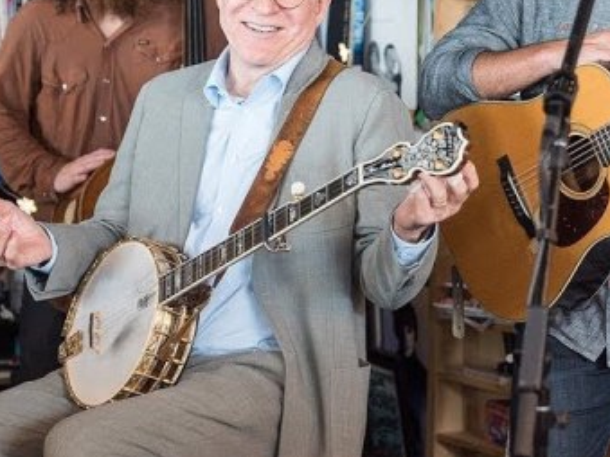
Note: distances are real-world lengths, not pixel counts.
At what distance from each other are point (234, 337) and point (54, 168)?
129 centimetres

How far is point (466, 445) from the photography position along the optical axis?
5.05m

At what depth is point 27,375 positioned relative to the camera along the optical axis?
4.53m

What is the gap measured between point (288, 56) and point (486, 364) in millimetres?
1955

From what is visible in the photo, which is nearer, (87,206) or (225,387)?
(225,387)

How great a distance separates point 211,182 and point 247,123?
13 cm

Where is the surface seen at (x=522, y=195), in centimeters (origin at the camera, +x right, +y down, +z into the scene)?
(38, -6, 333)

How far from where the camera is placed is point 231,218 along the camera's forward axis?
3334 mm

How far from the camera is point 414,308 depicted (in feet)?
16.7

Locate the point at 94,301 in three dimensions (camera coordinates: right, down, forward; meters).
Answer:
(-0.38, 0.13, 3.36)

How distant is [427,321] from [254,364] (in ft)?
6.31

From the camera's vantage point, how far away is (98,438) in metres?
3.09

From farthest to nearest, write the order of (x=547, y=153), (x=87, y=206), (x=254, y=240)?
(x=87, y=206), (x=254, y=240), (x=547, y=153)

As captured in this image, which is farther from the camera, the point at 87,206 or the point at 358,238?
the point at 87,206

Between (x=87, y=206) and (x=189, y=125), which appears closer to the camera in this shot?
(x=189, y=125)

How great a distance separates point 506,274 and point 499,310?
0.21ft

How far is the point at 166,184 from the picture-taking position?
342 cm

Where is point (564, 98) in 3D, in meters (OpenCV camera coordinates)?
(0.33, -0.17, 2.45)

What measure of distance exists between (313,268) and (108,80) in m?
1.43

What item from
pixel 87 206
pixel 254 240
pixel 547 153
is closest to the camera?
pixel 547 153

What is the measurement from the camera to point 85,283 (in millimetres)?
3394

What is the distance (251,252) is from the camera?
3094 millimetres

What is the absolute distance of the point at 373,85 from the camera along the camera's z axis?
3.35 meters
